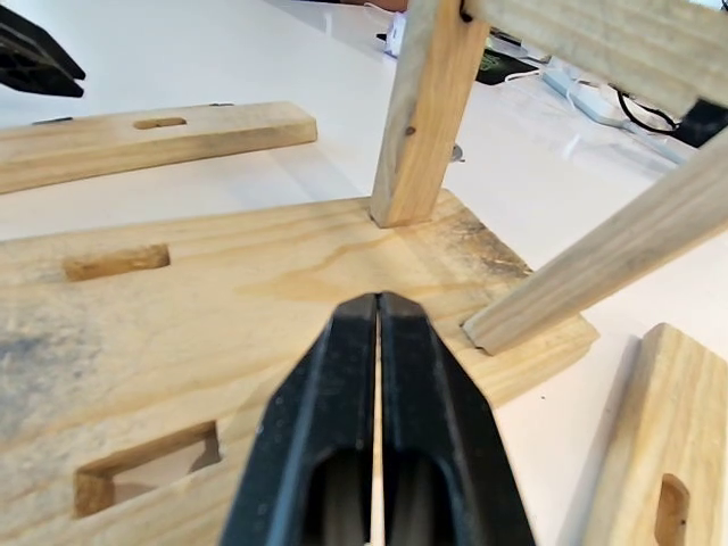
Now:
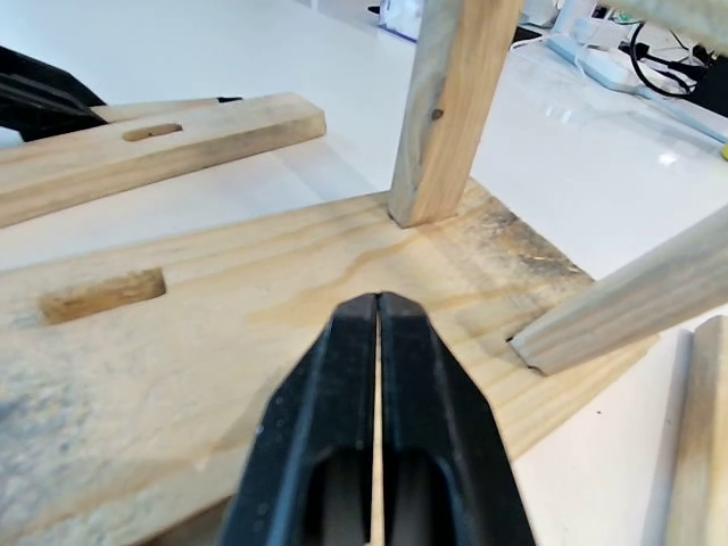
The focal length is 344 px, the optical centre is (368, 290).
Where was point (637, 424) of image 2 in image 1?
[576, 409]
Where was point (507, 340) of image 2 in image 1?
[461, 325]
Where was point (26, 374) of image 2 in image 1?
[49, 318]
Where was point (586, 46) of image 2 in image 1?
[577, 81]
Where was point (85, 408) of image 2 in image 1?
[97, 347]
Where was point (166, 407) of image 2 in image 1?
[163, 352]
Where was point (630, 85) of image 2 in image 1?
[617, 120]
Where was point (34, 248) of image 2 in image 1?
[57, 225]
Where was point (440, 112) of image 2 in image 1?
[413, 129]
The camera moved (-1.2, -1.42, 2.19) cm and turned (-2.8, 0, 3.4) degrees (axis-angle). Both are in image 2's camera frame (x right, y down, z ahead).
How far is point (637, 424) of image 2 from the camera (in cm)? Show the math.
In image 1: (576, 409)
Lens distortion: small
Without the rotation = (576, 409) rotated by (2.8, 0, -3.4) degrees = (579, 378)
Shift in x = 579 - 637 = -58 px
Pixels from centre = 579 - 368 = 211 px
Depth = (focal length × move right - pixels from centre × move ahead) / shift = (344 × (-1.2) - 211 × 2.19) / (-58) = (-412.8 - 462.09) / (-58) = -874.89 / (-58) = 15.1 cm
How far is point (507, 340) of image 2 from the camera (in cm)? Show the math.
In image 1: (461, 325)
Lens distortion: small
Without the rotation = (461, 325) rotated by (2.8, 0, -3.4) degrees = (462, 303)
Shift in x = 462 - 507 = -45 px
Pixels from centre = 462 - 368 = 94 px
Depth = (focal length × move right - pixels from centre × move ahead) / shift = (344 × (-1.2) - 94 × 2.19) / (-45) = (-412.8 - 205.86) / (-45) = -618.66 / (-45) = 13.7 cm
